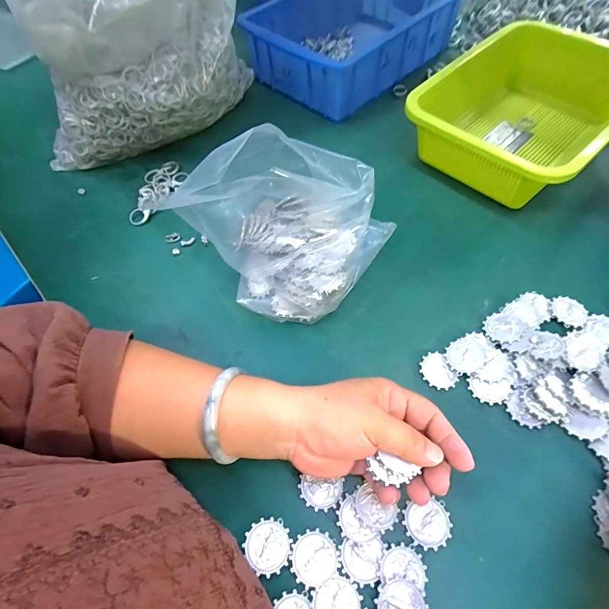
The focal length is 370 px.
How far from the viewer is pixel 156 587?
0.171 metres

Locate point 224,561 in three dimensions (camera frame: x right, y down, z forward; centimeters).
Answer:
(-4.5, 14.7, 20.9)

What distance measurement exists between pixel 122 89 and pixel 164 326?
254 millimetres

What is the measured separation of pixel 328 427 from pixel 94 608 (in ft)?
0.454

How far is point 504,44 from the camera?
0.460 metres

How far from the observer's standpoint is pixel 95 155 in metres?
0.460

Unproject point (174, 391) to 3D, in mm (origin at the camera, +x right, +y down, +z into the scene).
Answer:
(-91, 61, 259)

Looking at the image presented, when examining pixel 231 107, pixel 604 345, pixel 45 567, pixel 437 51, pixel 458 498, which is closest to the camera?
pixel 45 567

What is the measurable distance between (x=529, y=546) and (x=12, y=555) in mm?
306

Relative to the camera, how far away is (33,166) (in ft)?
1.605

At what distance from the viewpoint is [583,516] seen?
26.5 cm

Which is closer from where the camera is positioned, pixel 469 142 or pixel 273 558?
pixel 273 558

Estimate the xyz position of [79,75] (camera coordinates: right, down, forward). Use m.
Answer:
(-0.230, -0.234, 0.375)

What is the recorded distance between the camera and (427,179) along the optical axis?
455mm

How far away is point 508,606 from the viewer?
0.799ft

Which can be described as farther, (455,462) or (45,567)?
(455,462)

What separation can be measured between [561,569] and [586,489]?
60 millimetres

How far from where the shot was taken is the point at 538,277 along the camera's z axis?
370 millimetres

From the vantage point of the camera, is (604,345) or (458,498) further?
(604,345)

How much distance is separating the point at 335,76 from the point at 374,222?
228 mm

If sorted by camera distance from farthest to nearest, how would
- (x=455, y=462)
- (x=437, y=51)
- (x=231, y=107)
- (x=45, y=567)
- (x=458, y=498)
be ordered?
(x=437, y=51), (x=231, y=107), (x=458, y=498), (x=455, y=462), (x=45, y=567)

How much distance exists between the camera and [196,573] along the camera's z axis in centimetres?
18.9

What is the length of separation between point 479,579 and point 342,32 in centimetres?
75.2
